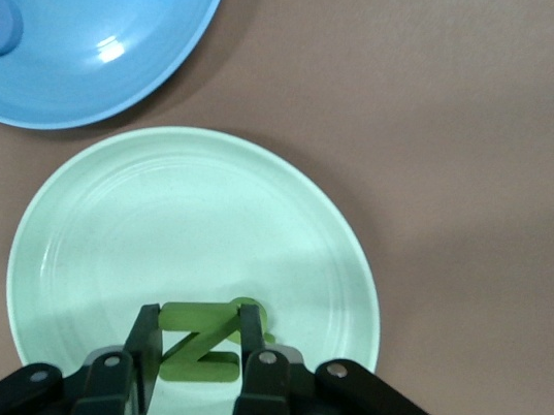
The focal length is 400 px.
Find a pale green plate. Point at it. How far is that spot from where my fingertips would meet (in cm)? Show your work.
Where the fingertips would meet: pixel (199, 324), depth ≈ 16.4 cm
Pale green plate: pixel (160, 214), depth ≈ 22.7 cm
Ahead = object depth - fingertip depth = 22.7 - 16.4 = 6.3 cm
Right of the fingertips ≈ -2.6 cm
Down from the fingertips ≈ -4.0 cm
Distance = √(ahead² + right² + down²) = √(6.3² + (-2.6)² + (-4.0)²) = 7.9 cm
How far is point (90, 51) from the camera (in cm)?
22.1
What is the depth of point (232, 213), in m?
0.219
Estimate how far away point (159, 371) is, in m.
0.151
